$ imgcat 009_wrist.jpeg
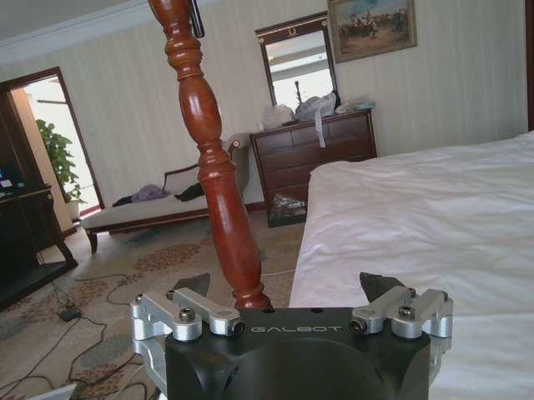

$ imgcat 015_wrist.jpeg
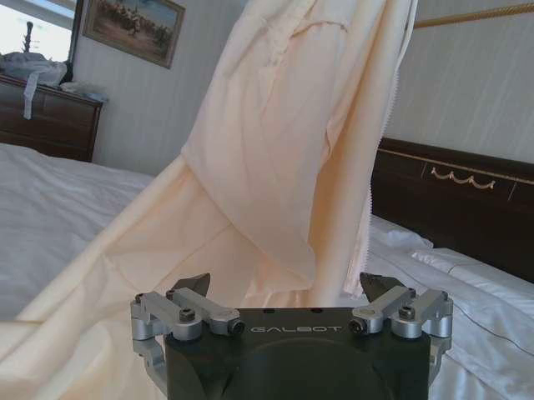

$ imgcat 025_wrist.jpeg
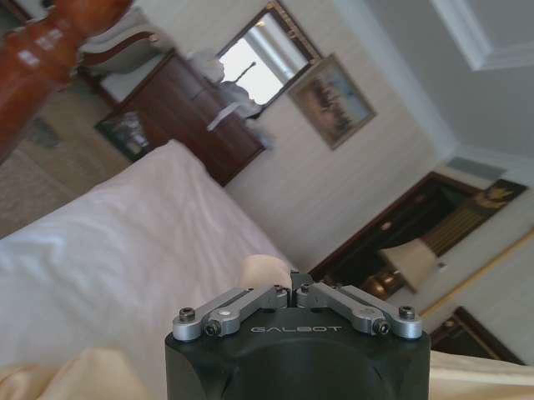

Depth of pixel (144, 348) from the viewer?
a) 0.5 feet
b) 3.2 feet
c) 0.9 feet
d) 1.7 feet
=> d
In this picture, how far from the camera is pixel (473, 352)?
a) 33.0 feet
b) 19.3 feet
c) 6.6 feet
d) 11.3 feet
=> c
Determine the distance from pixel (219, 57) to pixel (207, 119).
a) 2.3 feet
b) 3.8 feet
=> a
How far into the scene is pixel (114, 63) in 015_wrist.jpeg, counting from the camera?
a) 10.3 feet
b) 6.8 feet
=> a
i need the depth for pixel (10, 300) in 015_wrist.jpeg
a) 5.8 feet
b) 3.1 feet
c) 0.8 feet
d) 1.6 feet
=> d
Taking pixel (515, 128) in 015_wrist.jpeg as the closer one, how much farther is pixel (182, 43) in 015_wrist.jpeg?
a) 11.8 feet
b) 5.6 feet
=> b
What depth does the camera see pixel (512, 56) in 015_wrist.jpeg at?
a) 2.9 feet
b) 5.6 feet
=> b
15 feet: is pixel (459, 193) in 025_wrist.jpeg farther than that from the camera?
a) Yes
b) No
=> b
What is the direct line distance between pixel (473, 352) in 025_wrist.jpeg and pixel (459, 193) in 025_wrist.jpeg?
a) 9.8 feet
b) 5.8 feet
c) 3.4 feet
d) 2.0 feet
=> b
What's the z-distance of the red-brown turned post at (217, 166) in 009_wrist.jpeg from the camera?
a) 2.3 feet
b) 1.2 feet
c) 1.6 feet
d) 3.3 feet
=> a
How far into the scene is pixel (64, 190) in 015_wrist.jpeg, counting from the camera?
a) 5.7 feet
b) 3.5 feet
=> b
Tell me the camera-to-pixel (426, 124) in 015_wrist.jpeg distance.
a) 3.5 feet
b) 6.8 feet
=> b
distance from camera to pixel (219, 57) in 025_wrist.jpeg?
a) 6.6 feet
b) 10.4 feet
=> b
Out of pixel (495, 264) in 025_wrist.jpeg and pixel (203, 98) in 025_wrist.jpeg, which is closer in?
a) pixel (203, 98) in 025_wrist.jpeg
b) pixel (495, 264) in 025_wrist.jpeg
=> b
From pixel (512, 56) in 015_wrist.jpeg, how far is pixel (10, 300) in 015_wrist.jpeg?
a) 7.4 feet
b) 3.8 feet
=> a
